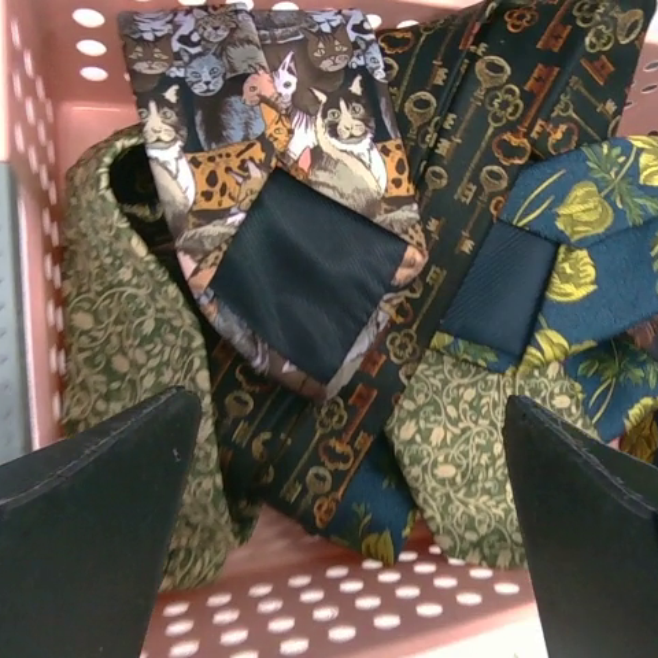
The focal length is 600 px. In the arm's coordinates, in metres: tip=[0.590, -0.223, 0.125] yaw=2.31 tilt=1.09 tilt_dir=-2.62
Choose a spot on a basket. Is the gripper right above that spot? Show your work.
Basket: at (300, 602)
Spot straight below the gripper: (298, 409)
Error right in the picture ≈ 0.007 m
Error up in the picture ≈ -0.064 m
Picture right, in the arm's axes = (cos(yaw), sin(yaw)) = (cos(2.31), sin(2.31)) = (-0.674, 0.739)
Picture up, in the arm's axes = (-sin(yaw), cos(yaw)) = (-0.739, -0.674)
Move = error right × picture right + error up × picture up = 0.007 × (-0.674, 0.739) + (-0.064) × (-0.739, -0.674) = (0.043, 0.048) m
New position = tip + move = (0.590, -0.223) + (0.043, 0.048) = (0.633, -0.175) m
Distance to move = √(0.043² + 0.048²) = 0.064 m
Lined up (within 0.02 m)? 0.064 ≥ 0.02, so no
